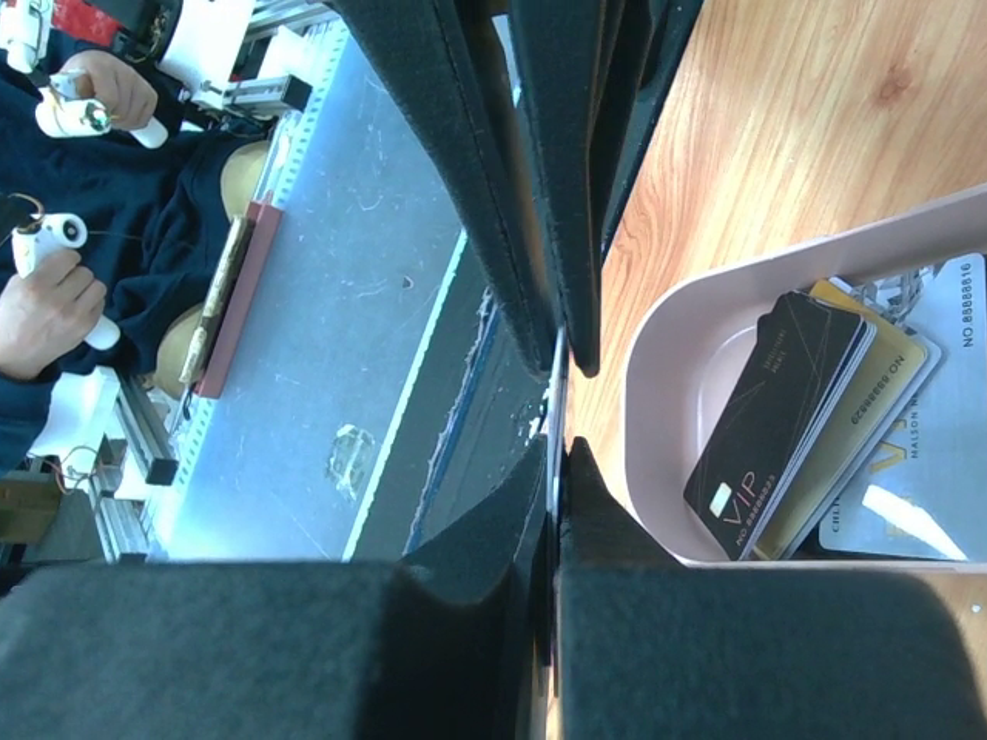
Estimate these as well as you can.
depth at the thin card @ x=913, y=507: 186 mm
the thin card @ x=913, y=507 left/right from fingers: right: 98 mm
